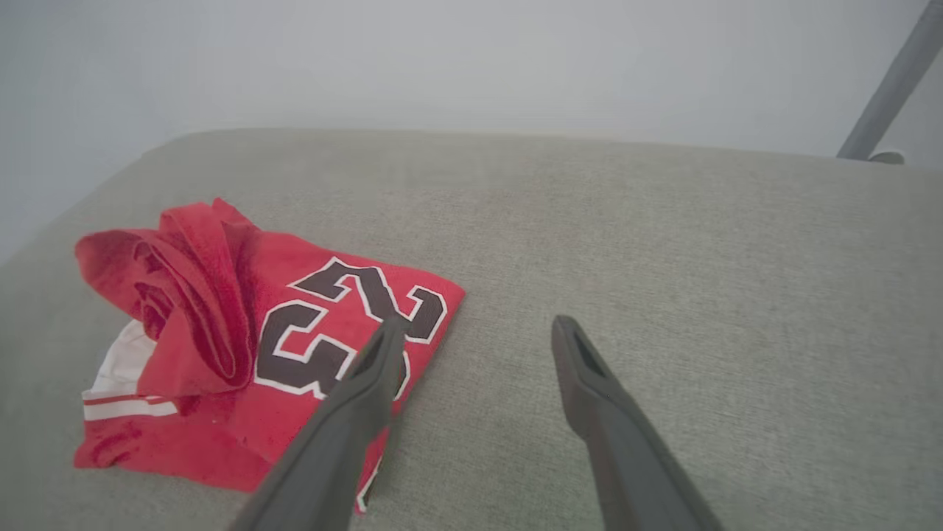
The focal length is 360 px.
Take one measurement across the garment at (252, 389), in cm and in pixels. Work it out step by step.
Real size ≈ 14.4 cm
Endpoints: (238, 488), (275, 232)
Size in the image = √((275 − 238)² + (488 − 232)²) = 259 px
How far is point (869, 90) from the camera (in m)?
0.39
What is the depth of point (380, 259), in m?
0.28
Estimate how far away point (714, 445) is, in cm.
17.1
